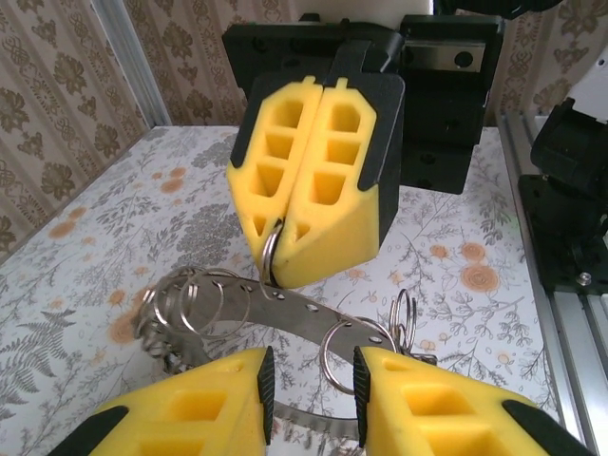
I want to know how far the spot at column 125, row 15 is from the camera. (in cm)
72.8 centimeters or so.

Which is more close to camera, the spot at column 483, row 359 or the spot at column 393, row 395?
Pretty sure it's the spot at column 393, row 395.

depth from camera for the spot at column 297, row 125
(in cm)
That's 12.8 centimeters.

Do you think the spot at column 417, row 107 or the spot at column 570, row 347 is closer to the camera?
The spot at column 417, row 107, by the look of it.

Does the spot at column 503, row 386 sit beyond the 80 centimeters mark from the camera? Reply YES or NO.
NO

